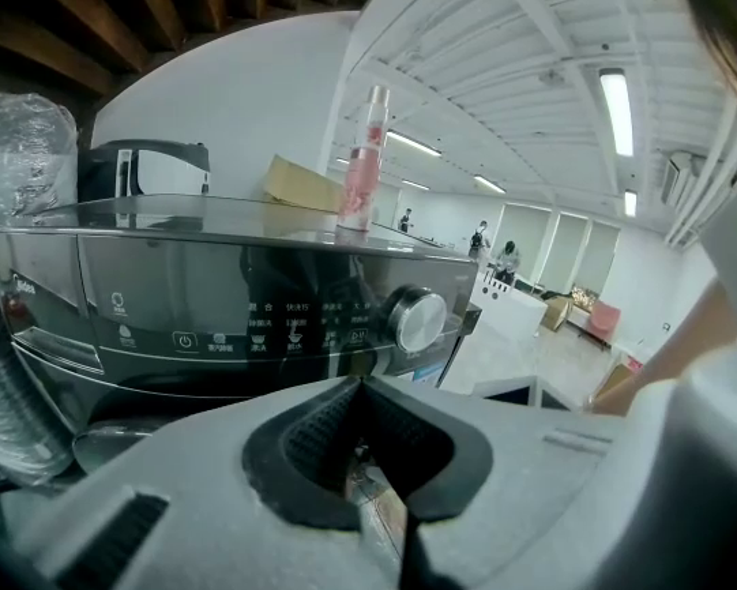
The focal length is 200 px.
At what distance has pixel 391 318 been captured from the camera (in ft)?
0.613

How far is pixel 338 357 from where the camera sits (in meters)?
0.180

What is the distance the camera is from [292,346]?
15.5 cm

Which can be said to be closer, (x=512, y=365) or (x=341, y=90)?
(x=341, y=90)

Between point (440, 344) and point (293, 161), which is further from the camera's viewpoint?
point (293, 161)

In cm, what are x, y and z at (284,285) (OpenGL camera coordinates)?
(-5.8, 0.6, -13.5)

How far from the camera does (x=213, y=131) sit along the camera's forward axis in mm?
867

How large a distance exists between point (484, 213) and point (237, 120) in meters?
5.952

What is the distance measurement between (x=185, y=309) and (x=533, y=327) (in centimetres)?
371.3

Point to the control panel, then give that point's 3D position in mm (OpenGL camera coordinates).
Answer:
[266,320], at (-73, -20, -138)

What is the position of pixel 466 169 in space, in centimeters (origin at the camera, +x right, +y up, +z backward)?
(236.4, 292.1, -411.3)

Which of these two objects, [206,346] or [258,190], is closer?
[206,346]

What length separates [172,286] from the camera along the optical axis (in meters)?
0.101

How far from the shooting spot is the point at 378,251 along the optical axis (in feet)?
0.524

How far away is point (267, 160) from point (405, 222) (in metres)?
4.099

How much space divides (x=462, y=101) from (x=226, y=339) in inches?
128.83

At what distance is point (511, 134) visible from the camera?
7.076 ft

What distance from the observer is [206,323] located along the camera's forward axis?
120mm
